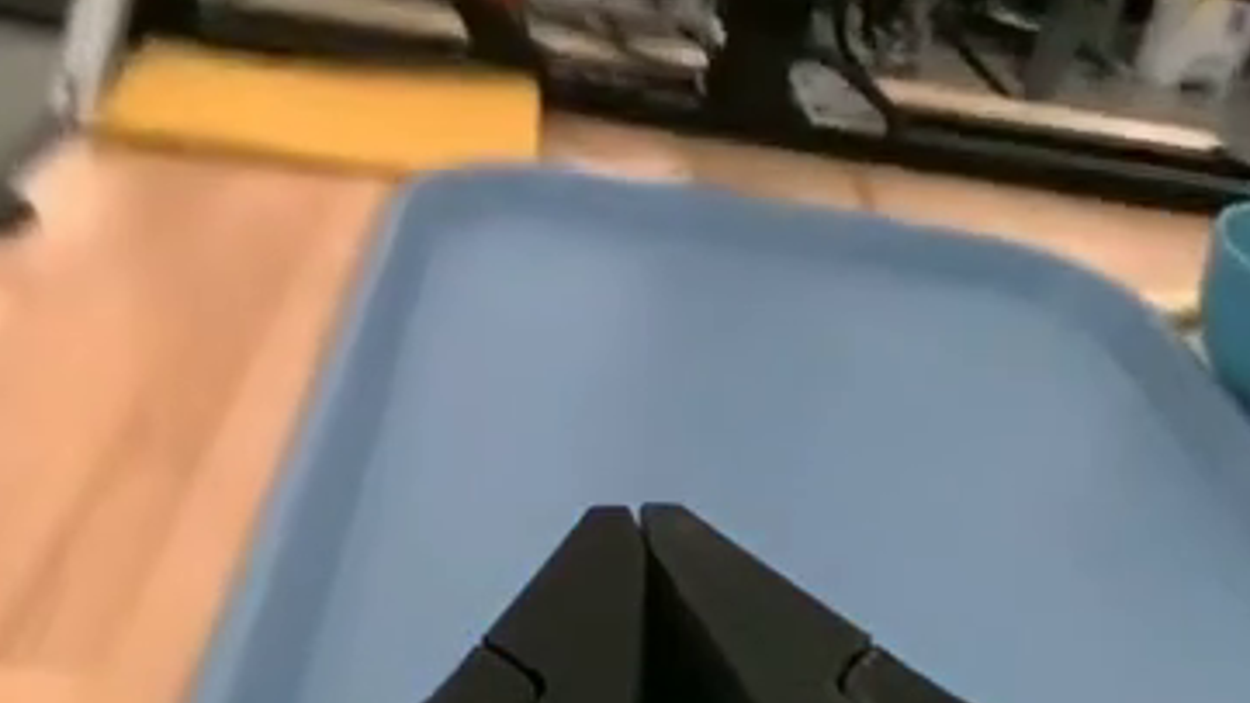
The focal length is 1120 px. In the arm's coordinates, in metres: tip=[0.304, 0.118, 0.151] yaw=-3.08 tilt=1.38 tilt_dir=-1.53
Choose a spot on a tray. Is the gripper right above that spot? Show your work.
Tray: pixel (919, 406)
Going straight down, the gripper lands: below the image
Offset right in the image ≈ 0.169 m
Offset up in the image ≈ 0.291 m
Image right, in the arm's axes = (cos(yaw), sin(yaw)) = (cos(-3.08), sin(-3.08)) = (-0.998, -0.062)
Image up, in the arm's axes = (-sin(yaw), cos(yaw)) = (0.062, -0.998)
Move = offset right × image right + offset up × image up = 0.169 × (-0.998, -0.062) + 0.291 × (0.062, -0.998) = (-0.151, -0.301) m
New position = tip + move = (0.304, 0.118) + (-0.151, -0.301) = (0.153, -0.183) m
Distance to move = √((-0.151)² + (-0.301)²) = 0.337 m
Lined up (within 0.02 m)? 0.337 ≥ 0.02, so no
